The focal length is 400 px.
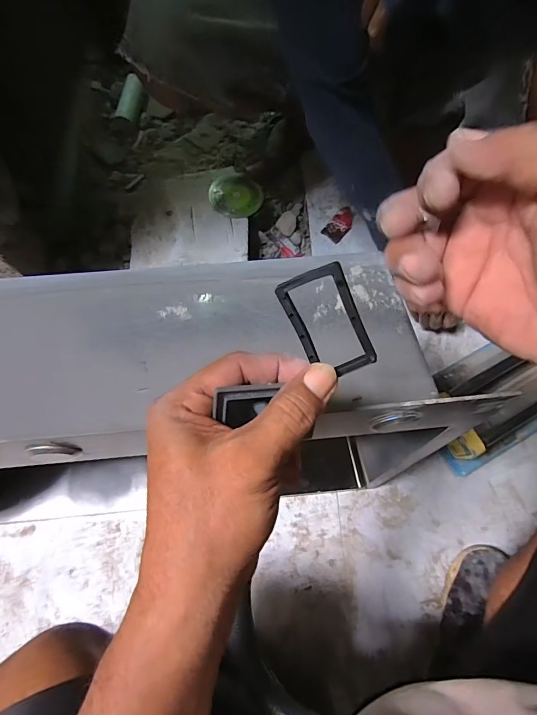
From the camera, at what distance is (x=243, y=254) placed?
29.63 inches

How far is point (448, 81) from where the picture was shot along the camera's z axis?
0.520 metres

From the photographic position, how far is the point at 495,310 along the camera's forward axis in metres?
0.214

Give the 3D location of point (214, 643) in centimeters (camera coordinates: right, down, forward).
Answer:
(-2.5, 13.3, 18.5)

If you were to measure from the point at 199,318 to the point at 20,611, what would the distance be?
1.920 feet

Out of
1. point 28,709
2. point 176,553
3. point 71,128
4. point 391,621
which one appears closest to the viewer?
point 176,553

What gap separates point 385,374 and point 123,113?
904 millimetres

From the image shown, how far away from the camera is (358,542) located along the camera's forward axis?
657 mm

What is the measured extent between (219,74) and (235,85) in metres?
0.027

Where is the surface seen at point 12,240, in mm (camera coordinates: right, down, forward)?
(-412, -188, 643)

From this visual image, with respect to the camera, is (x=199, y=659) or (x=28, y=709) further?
(x=28, y=709)

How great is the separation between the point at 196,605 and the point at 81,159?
988mm

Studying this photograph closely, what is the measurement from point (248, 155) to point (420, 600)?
3.056 feet

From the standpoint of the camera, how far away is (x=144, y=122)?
93.3cm

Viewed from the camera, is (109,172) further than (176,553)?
Yes

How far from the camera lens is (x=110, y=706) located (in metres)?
0.169

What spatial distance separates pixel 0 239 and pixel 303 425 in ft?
2.128

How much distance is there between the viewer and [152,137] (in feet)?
3.072

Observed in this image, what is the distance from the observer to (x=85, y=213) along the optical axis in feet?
2.741

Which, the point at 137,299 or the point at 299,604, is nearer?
the point at 137,299

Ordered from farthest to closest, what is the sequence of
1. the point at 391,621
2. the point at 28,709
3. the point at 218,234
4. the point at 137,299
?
the point at 218,234, the point at 391,621, the point at 137,299, the point at 28,709

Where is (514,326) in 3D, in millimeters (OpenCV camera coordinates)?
(128, -16, 207)

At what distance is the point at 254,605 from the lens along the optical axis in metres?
0.621
